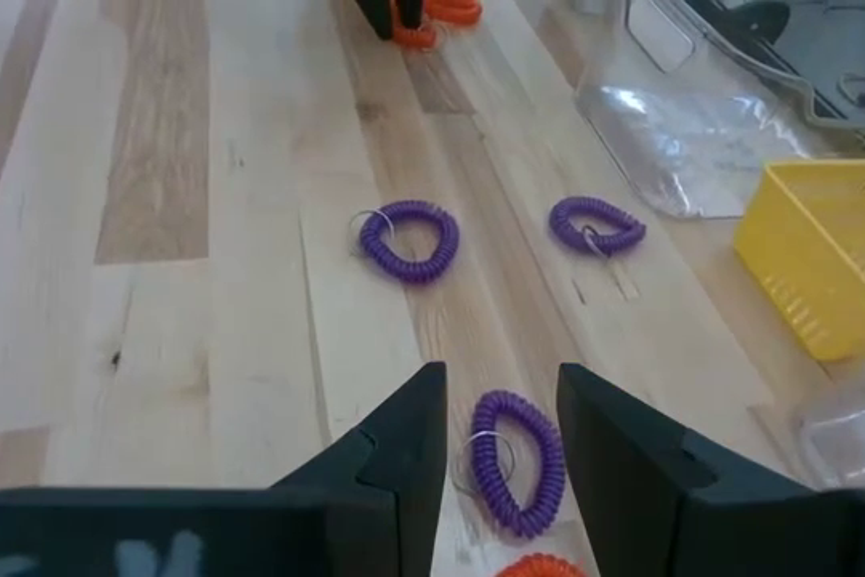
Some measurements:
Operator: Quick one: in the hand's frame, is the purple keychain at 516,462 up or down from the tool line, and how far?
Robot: It's 8.1 centimeters down in the gripper's frame.
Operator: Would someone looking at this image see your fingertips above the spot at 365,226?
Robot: No.
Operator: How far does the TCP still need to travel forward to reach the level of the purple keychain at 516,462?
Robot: The purple keychain at 516,462: 7.5 centimeters.
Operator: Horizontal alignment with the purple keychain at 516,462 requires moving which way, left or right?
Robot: Pretty sure it's right.
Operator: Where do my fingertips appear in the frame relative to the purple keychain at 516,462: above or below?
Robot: The fingertips appear above the purple keychain at 516,462 in the frame.
